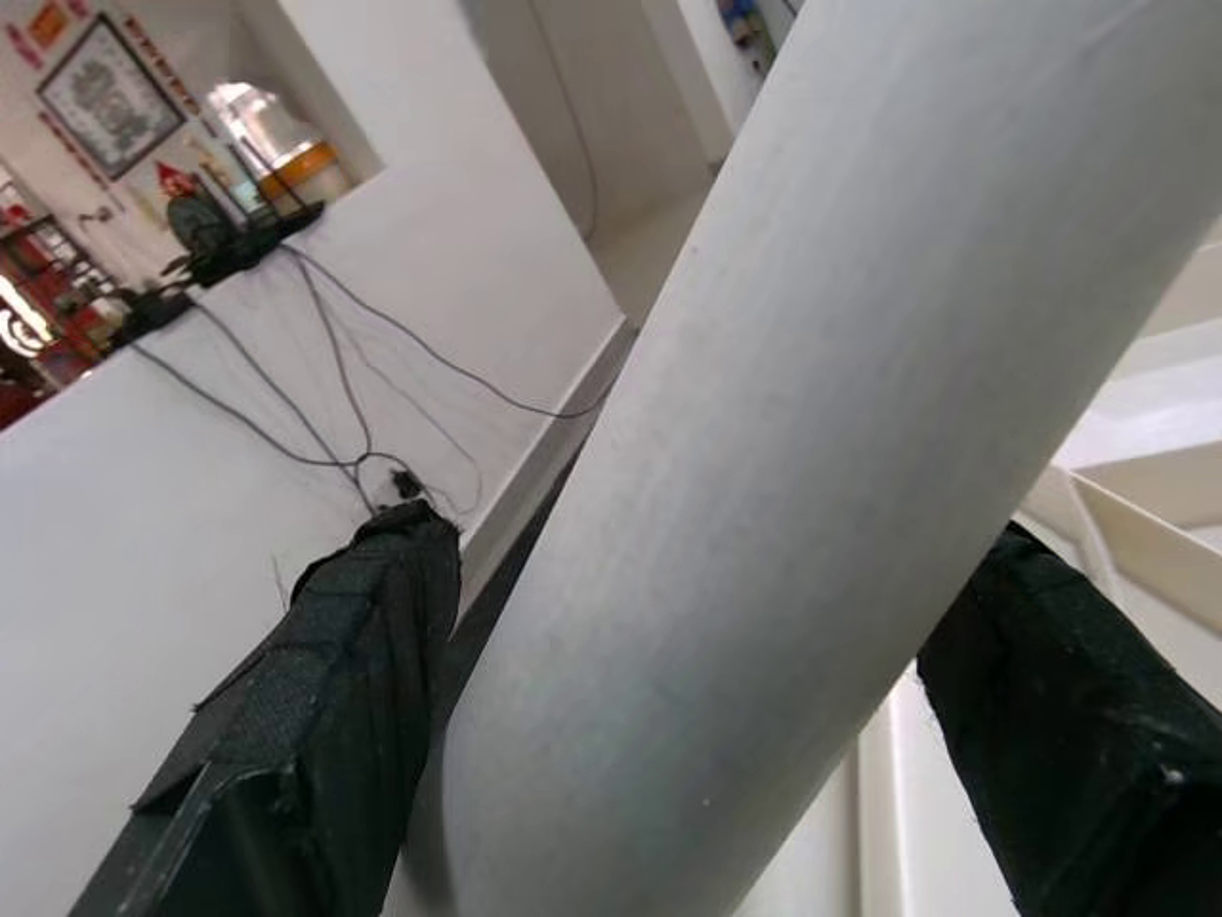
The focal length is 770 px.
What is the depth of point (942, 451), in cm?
6.1
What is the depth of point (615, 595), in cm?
6.8
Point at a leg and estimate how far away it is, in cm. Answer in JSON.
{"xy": [766, 478], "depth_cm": 6.2}
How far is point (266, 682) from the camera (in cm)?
6.7
